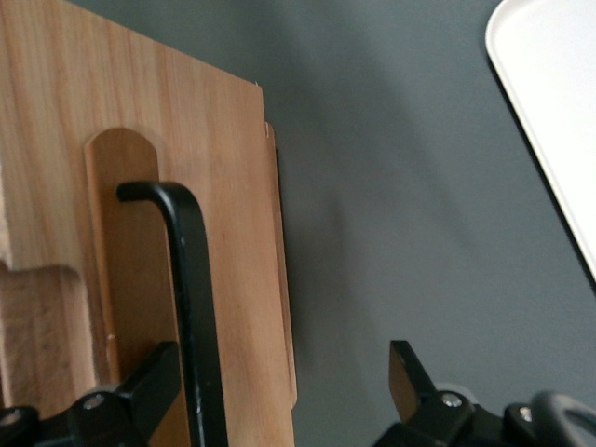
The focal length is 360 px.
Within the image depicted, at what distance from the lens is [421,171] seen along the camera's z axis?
34.2 centimetres

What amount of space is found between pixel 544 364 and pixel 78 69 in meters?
0.39

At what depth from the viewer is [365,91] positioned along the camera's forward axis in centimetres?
36.0

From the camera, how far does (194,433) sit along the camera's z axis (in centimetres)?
11.9

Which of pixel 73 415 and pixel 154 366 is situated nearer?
pixel 73 415

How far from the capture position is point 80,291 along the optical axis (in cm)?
12.7

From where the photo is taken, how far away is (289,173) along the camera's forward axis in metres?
0.41

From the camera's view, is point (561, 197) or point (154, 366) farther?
point (561, 197)

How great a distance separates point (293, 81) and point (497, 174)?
23.0cm

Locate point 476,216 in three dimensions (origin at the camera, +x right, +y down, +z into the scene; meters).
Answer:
(0.158, -0.007, 0.324)

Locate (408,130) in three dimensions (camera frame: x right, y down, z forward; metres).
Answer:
(0.102, -0.090, 0.344)

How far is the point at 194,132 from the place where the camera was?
0.19 metres

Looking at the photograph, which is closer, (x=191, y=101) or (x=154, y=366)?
(x=154, y=366)

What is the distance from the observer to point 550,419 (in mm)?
86

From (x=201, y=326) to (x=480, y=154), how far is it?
29.0 cm

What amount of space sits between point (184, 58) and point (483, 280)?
0.987ft

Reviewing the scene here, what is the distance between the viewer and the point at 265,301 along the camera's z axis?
0.23 m

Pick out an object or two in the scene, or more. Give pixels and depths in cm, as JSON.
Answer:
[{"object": "handle", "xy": [191, 279], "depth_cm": 12.2}]
